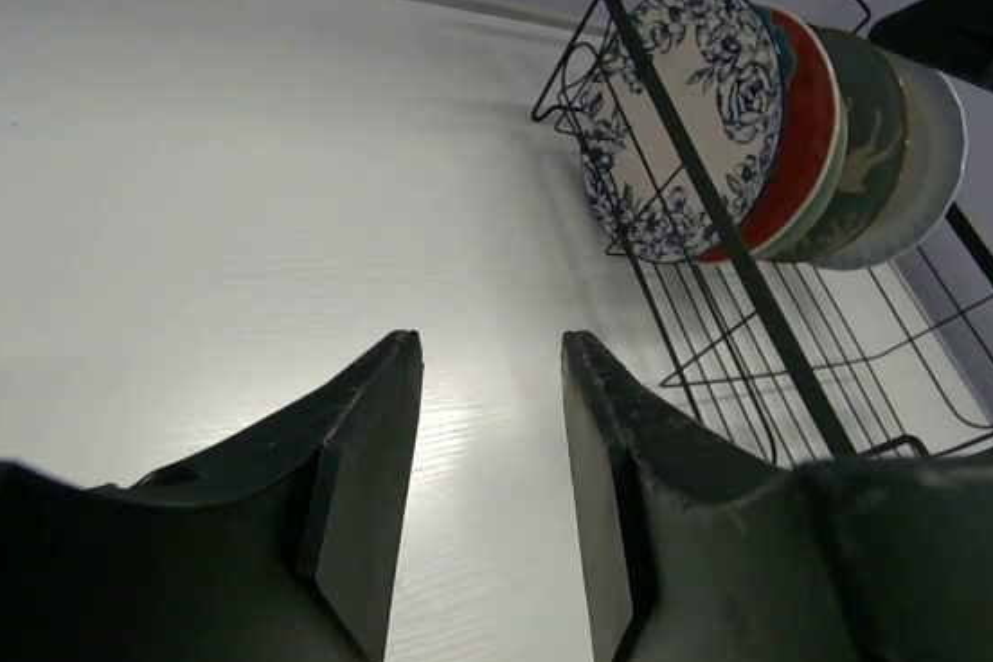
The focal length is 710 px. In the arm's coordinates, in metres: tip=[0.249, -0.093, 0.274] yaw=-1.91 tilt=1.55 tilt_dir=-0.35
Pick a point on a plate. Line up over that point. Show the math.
Plate: pixel (709, 44)
Going straight down, the gripper lands at: (263, 601)
Offset right in the picture ≈ 0.205 m
Offset up in the picture ≈ 0.348 m
Picture right, in the arm's axes = (cos(yaw), sin(yaw)) = (cos(-1.91), sin(-1.91)) = (-0.333, -0.943)
Picture up, in the arm's axes = (-sin(yaw), cos(yaw)) = (0.943, -0.333)
Move = offset right * picture right + offset up * picture up = 0.205 * (-0.333, -0.943) + 0.348 * (0.943, -0.333) = (0.260, -0.309) m
Target = tip + move = (0.249, -0.093) + (0.260, -0.309) = (0.509, -0.402) m
Length of the move = sqrt(0.260^2 + (-0.309)^2) = 0.404 m
Lined up to begin with (within 0.02 m)? 0.404 >= 0.02, so no
